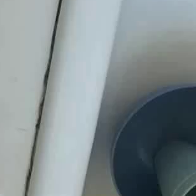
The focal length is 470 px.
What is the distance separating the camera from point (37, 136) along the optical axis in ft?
1.257

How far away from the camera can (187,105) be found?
1.798ft

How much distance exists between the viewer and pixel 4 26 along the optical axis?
0.358 m

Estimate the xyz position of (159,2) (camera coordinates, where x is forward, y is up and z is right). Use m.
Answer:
(0.534, 0.107, 0.066)

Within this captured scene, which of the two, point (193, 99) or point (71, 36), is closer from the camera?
point (71, 36)

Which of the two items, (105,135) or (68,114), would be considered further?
(105,135)

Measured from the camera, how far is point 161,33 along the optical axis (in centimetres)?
54.6

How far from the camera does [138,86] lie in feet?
1.830

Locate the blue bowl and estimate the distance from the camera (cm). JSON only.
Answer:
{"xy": [159, 118], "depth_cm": 55.0}

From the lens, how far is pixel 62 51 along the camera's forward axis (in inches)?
14.12

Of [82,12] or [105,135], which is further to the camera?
[105,135]

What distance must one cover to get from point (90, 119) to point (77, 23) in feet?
0.255

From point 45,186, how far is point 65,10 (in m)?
0.143

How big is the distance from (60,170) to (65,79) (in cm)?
7.6

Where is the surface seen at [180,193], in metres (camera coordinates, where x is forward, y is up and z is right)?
(0.446, -0.088, 0.074)

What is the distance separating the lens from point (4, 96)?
37.2 cm

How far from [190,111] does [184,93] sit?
0.144 ft

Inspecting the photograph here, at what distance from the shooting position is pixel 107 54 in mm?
366
